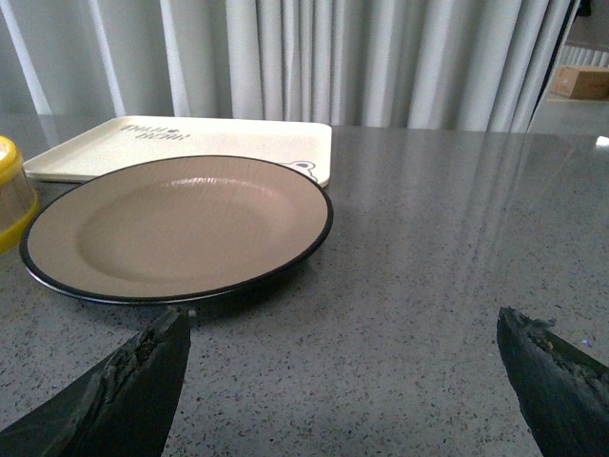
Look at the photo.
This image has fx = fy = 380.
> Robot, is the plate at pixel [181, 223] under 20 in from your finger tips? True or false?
True
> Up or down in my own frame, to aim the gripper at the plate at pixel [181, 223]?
Down
